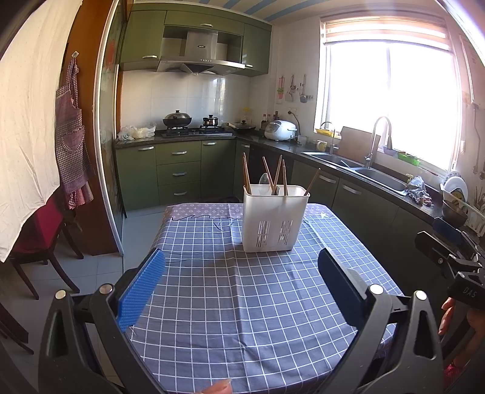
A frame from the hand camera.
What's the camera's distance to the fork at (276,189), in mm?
Roughly 426 mm from the viewpoint.
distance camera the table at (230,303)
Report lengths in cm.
I'd say 31.3 cm.
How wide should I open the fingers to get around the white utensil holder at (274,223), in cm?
The white utensil holder at (274,223): about 14.0 cm.
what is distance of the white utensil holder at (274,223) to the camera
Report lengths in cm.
I'd estimate 41.5 cm.
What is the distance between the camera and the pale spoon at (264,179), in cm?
43.4 cm or so.
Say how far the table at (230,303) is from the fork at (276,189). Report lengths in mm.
The distance is about 266 mm.
